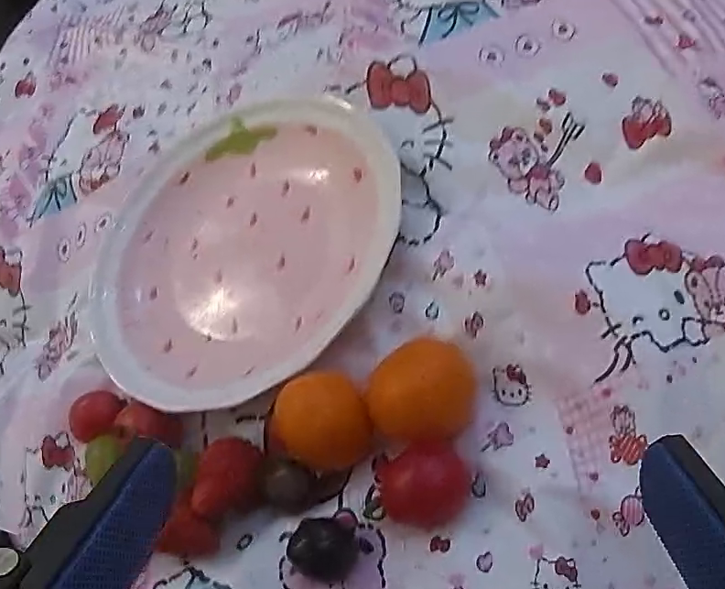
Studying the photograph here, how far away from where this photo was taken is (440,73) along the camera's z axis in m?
0.296

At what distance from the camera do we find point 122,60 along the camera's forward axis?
47.3cm

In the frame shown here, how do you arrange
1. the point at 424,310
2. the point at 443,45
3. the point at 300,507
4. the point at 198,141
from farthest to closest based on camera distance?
1. the point at 198,141
2. the point at 443,45
3. the point at 424,310
4. the point at 300,507

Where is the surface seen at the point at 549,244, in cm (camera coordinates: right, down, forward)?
(7.9, -2.1, 22.9)

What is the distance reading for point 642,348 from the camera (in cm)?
18.6

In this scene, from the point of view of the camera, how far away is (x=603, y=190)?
0.240 meters

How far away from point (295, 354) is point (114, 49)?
1.369ft

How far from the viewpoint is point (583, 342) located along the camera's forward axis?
0.657 feet

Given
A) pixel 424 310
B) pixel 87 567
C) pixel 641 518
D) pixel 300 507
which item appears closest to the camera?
pixel 87 567

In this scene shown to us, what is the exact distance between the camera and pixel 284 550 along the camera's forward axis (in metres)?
0.211

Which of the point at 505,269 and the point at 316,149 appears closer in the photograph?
the point at 505,269

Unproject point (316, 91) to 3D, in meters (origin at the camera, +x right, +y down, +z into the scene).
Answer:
(-0.030, -0.126, 0.335)

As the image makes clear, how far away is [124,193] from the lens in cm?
36.4

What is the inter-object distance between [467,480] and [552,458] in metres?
0.032

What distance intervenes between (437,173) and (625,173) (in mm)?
95

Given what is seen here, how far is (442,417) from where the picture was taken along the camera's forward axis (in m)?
0.201

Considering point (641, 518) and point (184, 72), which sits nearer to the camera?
point (641, 518)

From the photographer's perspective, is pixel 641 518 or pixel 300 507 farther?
pixel 300 507

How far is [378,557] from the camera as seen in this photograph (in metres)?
0.199

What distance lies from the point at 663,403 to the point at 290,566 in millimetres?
154

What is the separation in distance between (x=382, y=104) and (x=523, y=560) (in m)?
0.247

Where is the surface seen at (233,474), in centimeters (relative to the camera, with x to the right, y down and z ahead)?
(-5.4, 7.5, 22.3)

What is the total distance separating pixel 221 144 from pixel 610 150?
0.235 meters
